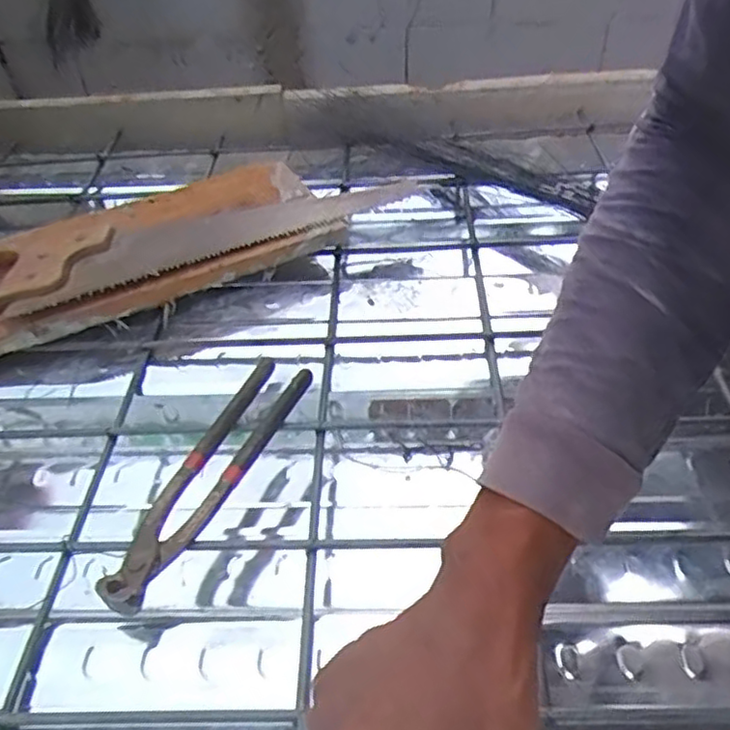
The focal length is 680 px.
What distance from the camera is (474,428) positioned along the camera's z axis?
565mm

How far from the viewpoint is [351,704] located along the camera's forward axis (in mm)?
287

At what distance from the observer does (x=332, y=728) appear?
28.1 cm

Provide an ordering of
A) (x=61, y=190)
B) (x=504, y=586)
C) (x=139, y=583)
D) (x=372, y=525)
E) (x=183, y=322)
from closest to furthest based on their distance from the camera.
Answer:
1. (x=504, y=586)
2. (x=139, y=583)
3. (x=372, y=525)
4. (x=183, y=322)
5. (x=61, y=190)

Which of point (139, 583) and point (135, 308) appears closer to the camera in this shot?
point (139, 583)

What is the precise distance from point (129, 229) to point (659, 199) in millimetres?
510

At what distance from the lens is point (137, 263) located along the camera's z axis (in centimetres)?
61.9

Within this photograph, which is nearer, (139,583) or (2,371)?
(139,583)

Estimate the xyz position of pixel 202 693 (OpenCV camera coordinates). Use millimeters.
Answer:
(-97, 197, 404)

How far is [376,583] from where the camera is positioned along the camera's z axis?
1.661ft

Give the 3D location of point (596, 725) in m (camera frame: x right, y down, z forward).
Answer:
(0.127, 0.198, 0.371)

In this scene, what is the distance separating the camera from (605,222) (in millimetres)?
331

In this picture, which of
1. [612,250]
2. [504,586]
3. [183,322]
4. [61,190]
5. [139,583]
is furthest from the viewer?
[61,190]

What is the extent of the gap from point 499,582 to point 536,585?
18 millimetres

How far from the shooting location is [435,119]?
0.882 meters

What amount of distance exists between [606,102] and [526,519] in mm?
761

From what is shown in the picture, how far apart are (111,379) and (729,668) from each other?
1.674ft

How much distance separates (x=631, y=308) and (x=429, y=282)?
0.365m

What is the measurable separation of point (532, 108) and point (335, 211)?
0.375 meters

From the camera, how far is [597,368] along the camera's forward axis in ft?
0.988

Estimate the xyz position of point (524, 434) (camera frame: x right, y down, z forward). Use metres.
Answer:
(0.072, 0.031, 0.305)

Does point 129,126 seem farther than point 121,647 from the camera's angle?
Yes

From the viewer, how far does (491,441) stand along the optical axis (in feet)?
1.863
